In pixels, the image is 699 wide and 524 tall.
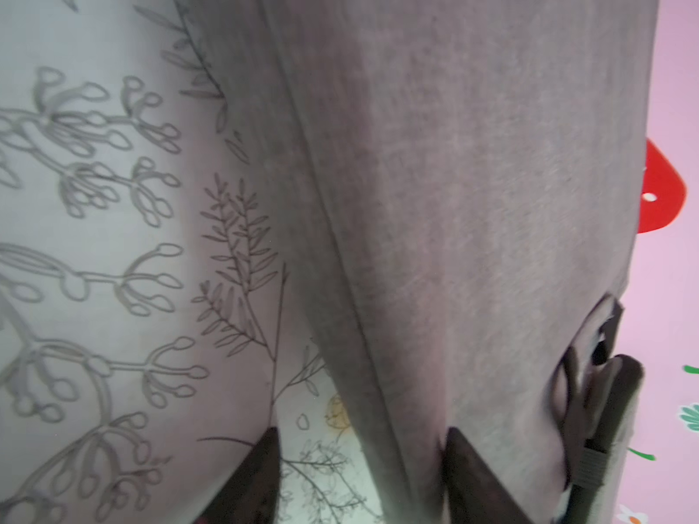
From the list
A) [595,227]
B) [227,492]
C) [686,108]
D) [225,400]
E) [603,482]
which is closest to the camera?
[227,492]

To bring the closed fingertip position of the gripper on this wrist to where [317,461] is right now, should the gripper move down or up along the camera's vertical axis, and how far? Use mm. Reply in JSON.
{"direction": "down", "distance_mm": 19}

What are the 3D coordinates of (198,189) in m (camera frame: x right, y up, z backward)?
(-0.040, 0.018, -0.081)

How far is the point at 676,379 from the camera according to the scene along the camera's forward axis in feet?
1.462

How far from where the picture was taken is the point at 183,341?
0.082m

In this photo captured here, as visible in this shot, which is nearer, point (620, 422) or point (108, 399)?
point (108, 399)

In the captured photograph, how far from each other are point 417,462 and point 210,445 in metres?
0.062

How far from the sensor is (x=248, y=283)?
9.1 centimetres

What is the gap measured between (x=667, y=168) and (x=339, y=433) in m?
0.558

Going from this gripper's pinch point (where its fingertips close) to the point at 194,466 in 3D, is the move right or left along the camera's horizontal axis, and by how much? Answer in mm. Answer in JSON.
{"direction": "left", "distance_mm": 50}

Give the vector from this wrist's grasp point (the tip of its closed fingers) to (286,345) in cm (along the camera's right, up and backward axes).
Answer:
(-2.7, 2.7, -0.7)

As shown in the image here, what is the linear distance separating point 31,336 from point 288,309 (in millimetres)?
58

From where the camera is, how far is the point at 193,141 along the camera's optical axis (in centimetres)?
7.9

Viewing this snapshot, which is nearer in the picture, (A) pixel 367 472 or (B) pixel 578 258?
(A) pixel 367 472

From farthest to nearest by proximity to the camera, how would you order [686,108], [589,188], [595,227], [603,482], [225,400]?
[686,108] > [603,482] > [595,227] > [589,188] > [225,400]

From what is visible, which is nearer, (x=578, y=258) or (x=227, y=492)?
(x=227, y=492)

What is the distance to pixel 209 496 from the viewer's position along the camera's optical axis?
0.088 m

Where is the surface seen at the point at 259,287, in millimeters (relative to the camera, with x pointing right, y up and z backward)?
(-28, -8, -93)

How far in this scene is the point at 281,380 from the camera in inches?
3.94

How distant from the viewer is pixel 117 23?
0.226ft

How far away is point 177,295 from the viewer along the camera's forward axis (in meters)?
0.080

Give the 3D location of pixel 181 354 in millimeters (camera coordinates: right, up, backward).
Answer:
(-45, -24, -82)

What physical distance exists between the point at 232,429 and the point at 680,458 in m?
0.779

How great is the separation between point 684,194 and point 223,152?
587 millimetres

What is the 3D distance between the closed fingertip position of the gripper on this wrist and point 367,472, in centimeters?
5.0

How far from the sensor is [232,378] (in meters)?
0.090

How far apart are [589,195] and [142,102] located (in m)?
0.225
